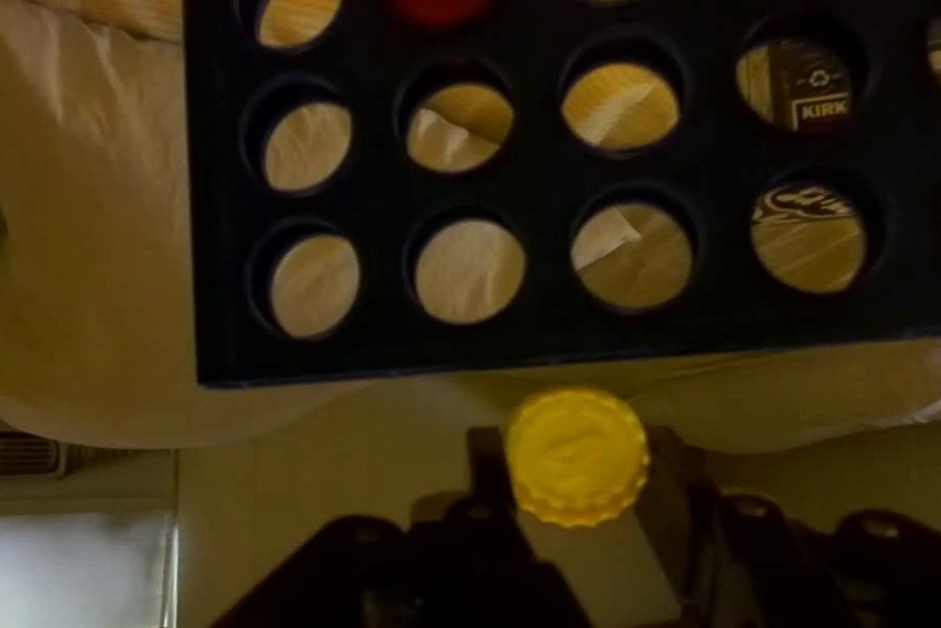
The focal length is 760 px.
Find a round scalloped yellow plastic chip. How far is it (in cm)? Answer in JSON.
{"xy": [580, 457], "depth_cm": 15.5}
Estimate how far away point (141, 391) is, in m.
0.524
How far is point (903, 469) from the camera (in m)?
1.472
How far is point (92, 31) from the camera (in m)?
0.407
